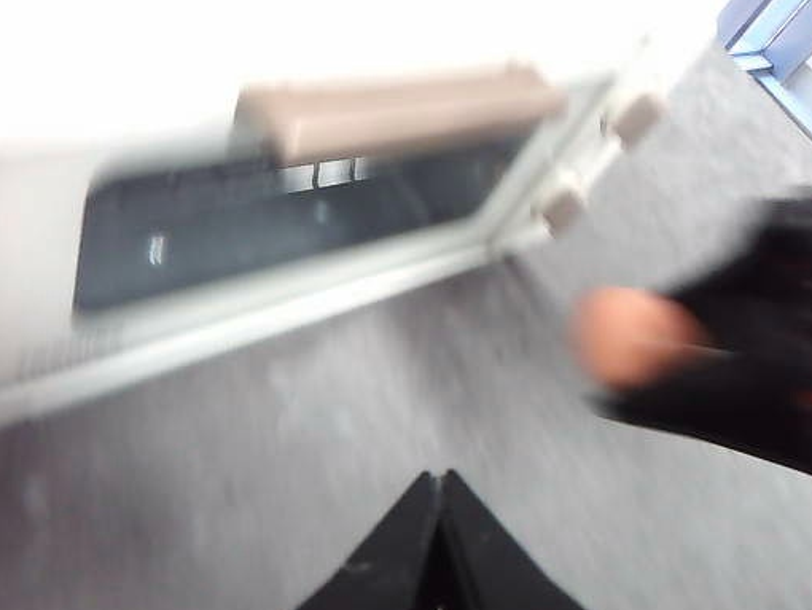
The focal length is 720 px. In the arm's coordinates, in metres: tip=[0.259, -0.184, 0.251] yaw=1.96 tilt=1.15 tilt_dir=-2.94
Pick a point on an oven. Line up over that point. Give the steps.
Oven: at (15, 252)
Spot straight below the gripper: below the image
Gap right in the image ≈ -0.107 m
Gap up in the image ≈ 0.105 m
Image right, in the arm's axes = (cos(yaw), sin(yaw)) = (cos(1.96), sin(1.96)) = (-0.379, 0.925)
Image up, in the arm's axes = (-sin(yaw), cos(yaw)) = (-0.925, -0.379)
Move = gap right × image right + gap up × image up = -0.107 × (-0.379, 0.925) + 0.105 × (-0.925, -0.379) = (-0.057, -0.139) m
Target = tip + move = (0.259, -0.184) + (-0.057, -0.139) = (0.202, -0.323) m
Distance to move = √((-0.057)² + (-0.139)²) = 0.150 m
Lined up already (within 0.02 m)? 0.150 ≥ 0.02, so no
